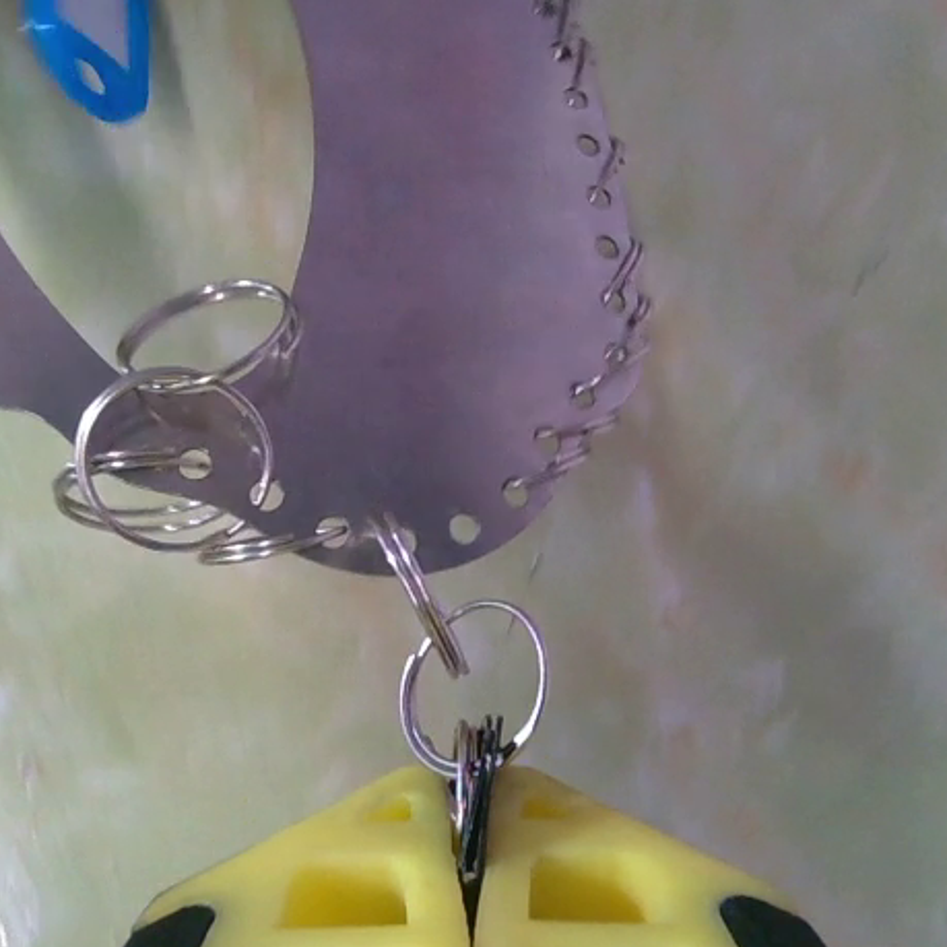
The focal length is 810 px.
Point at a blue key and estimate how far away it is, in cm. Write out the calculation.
Location: (98, 50)
Endpoints: (44, 61), (149, 61)
Apparent size = 149 - 44 = 105 px
Physical size ≈ 1.8 cm
Depth = focal length * physical size / apparent size = 810 * 1.8 / 105 = 13.9 cm
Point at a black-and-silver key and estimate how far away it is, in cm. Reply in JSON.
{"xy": [479, 754], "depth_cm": 9.1}
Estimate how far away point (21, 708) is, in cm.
15.0
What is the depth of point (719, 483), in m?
0.191
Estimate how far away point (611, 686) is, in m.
0.186
